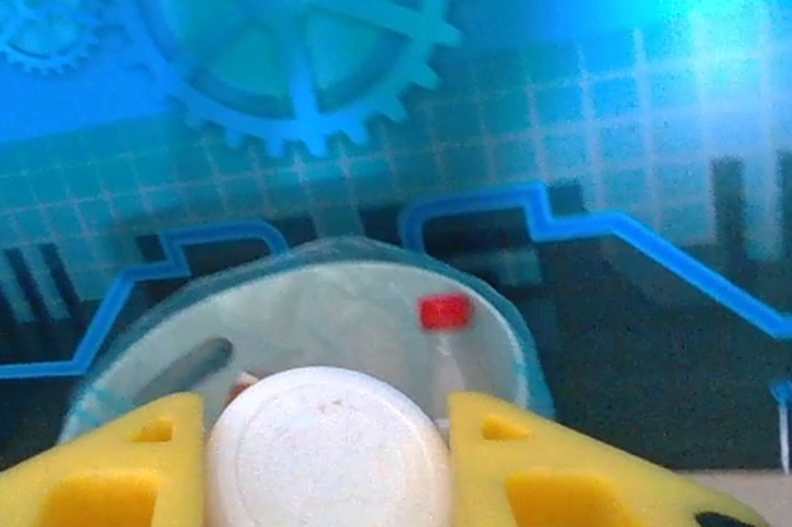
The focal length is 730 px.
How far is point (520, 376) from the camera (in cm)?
35.7
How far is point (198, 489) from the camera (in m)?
0.075
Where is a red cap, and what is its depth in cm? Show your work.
Location: (446, 309)
Endpoints: (420, 312), (470, 312)
Apparent size = 470 - 420 = 50 px
Real size ≈ 2.9 cm
Distance from the camera = focal length · real size / apparent size = 730 · 2.9 / 50 = 42.3 cm
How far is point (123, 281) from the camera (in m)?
0.692
